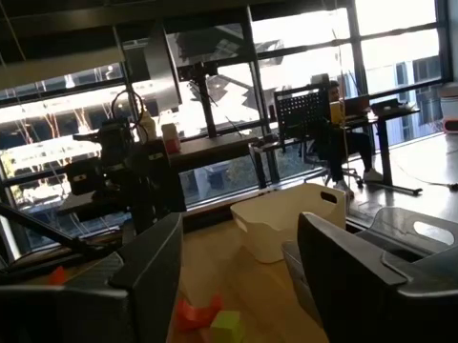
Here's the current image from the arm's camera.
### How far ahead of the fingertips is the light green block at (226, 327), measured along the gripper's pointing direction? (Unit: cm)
17.9 centimeters more.

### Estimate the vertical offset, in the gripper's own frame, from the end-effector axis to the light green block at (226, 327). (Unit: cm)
The gripper should go 24.2 centimeters down.

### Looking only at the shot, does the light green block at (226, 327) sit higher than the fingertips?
No.

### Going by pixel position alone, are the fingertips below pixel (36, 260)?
No.

